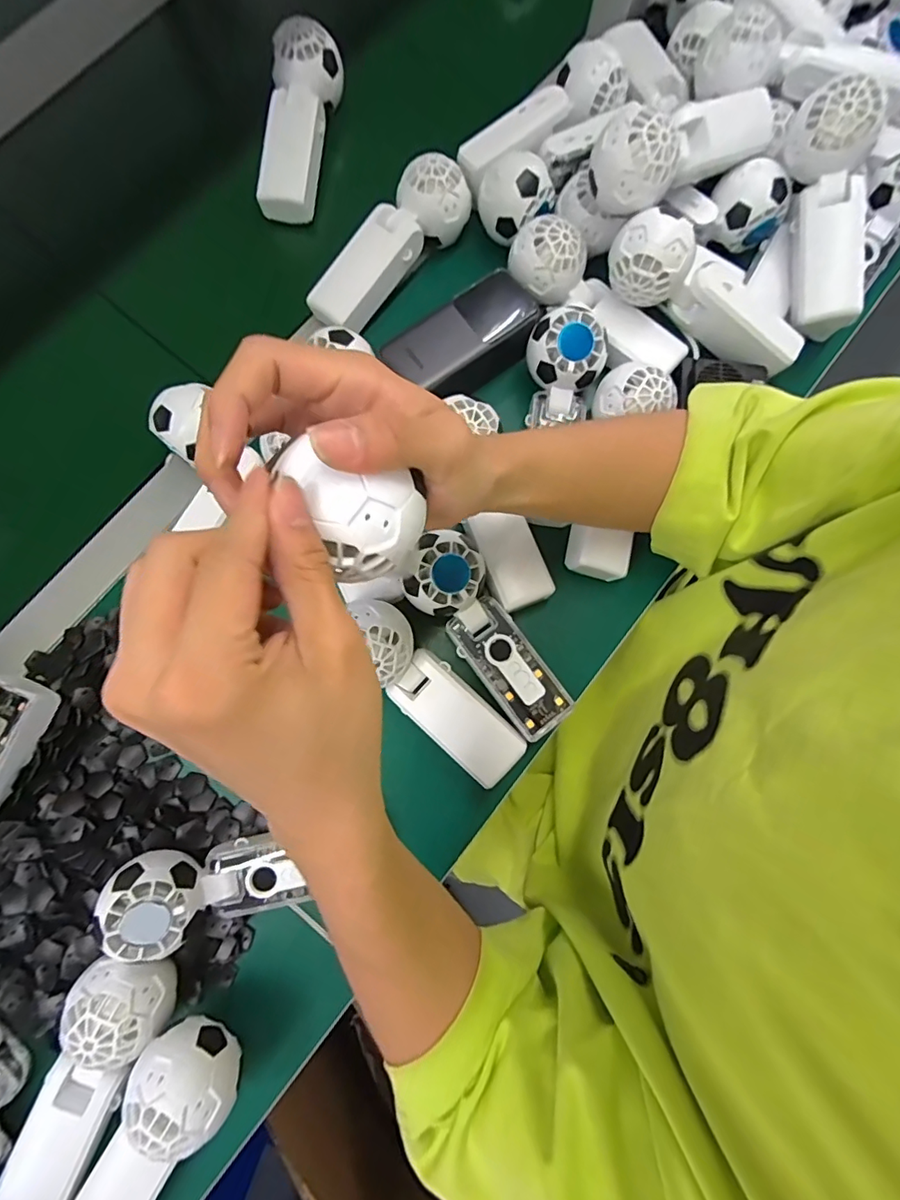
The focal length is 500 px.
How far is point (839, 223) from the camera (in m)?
0.372
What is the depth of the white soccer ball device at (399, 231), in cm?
42.5
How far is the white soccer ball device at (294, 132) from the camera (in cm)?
44.8
